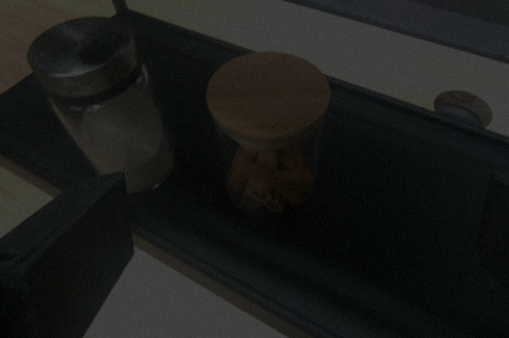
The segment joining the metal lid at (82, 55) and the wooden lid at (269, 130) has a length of 10 centimetres.
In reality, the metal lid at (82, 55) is 5 centimetres wide.
